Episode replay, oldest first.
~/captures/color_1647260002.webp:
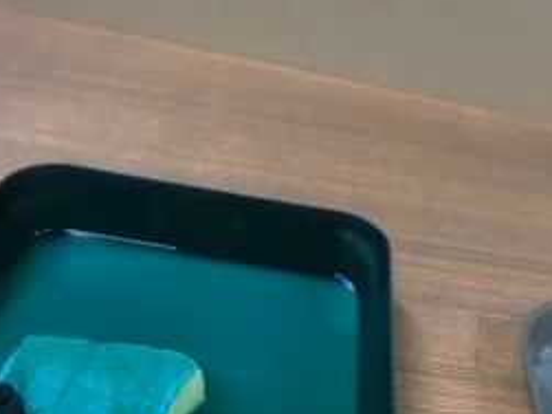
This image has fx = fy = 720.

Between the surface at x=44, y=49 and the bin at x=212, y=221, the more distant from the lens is the surface at x=44, y=49.
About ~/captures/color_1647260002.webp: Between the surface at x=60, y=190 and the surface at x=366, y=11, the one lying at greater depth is the surface at x=366, y=11.
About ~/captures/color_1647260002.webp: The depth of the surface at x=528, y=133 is 57.0 cm.
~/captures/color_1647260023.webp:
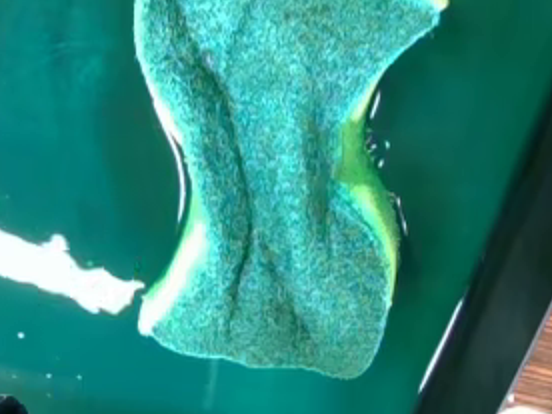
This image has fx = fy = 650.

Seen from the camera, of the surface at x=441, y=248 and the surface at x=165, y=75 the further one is the surface at x=441, y=248.
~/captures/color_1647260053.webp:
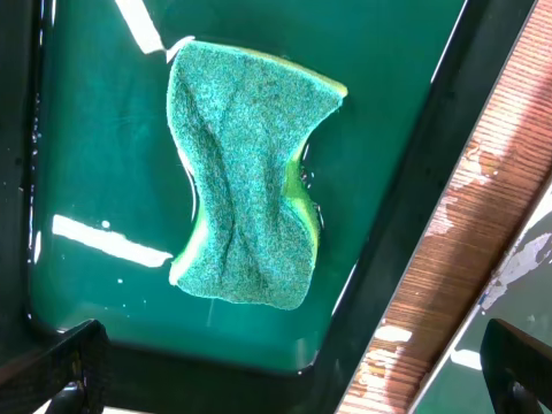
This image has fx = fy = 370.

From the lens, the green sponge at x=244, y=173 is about 15.7 cm away.
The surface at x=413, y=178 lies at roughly 17.7 cm from the camera.
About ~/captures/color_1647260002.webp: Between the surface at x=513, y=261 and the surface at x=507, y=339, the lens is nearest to the surface at x=507, y=339.
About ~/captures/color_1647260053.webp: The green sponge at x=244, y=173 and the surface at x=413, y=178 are 8.2 cm apart.
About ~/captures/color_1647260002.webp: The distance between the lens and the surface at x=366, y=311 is 35.1 cm.
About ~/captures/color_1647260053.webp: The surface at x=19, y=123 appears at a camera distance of 17.0 cm.
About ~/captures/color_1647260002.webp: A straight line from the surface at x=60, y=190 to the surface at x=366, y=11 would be 30.8 cm long.
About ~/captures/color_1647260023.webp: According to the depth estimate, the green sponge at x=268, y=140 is 15.7 cm from the camera.
